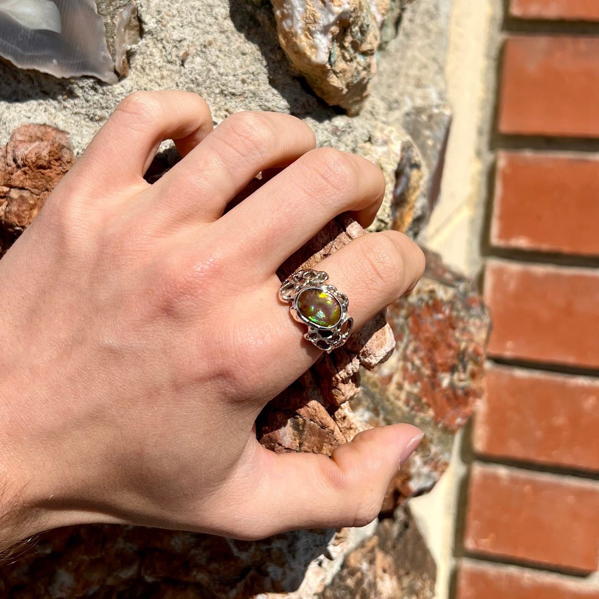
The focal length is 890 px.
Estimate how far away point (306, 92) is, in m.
0.296
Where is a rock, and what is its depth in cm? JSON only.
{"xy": [429, 373], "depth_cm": 33.4}
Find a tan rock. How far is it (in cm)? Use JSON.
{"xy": [395, 175], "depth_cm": 30.8}
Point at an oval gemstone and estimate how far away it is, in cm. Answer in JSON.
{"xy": [318, 307], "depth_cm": 24.6}
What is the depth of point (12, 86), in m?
0.299
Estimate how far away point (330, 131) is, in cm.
29.6
